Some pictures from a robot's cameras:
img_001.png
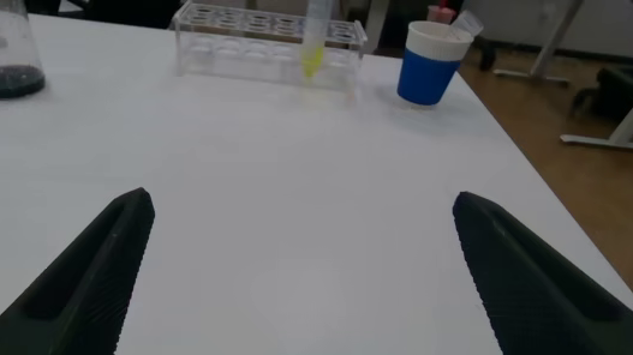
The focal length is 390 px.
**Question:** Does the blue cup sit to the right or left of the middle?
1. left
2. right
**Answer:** 2. right

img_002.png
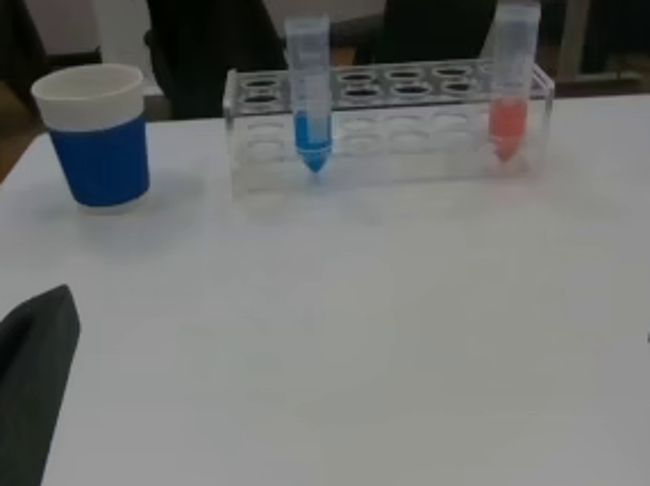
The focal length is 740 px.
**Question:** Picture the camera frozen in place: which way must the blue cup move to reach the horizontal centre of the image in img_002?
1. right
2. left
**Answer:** 1. right

